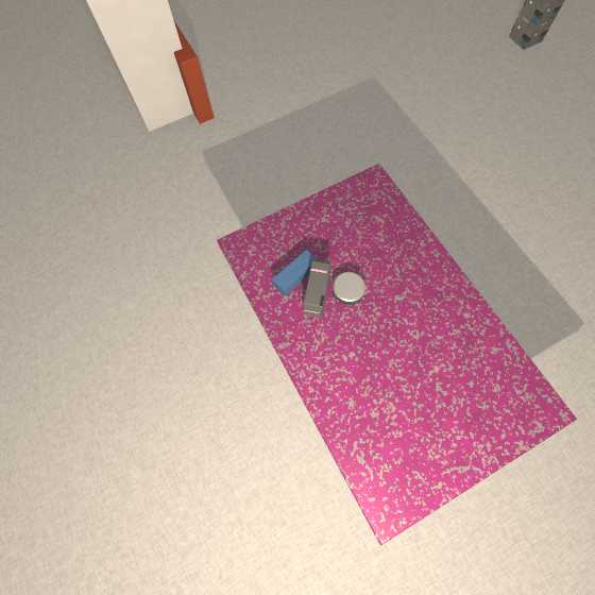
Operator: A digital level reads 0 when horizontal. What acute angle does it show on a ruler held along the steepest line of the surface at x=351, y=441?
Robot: 0°
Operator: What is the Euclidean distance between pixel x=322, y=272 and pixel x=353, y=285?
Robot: 0.096 meters
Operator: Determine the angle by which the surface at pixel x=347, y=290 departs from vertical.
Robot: 90°
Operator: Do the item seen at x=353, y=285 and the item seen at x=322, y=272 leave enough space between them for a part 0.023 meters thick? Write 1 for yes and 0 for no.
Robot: 0
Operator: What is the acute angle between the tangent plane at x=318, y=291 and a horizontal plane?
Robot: 0°
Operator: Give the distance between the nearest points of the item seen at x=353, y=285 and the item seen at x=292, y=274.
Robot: 0.065 meters
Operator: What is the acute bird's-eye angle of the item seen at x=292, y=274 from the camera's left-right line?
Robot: 44°
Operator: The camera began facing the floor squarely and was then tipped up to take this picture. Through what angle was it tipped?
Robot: 22°
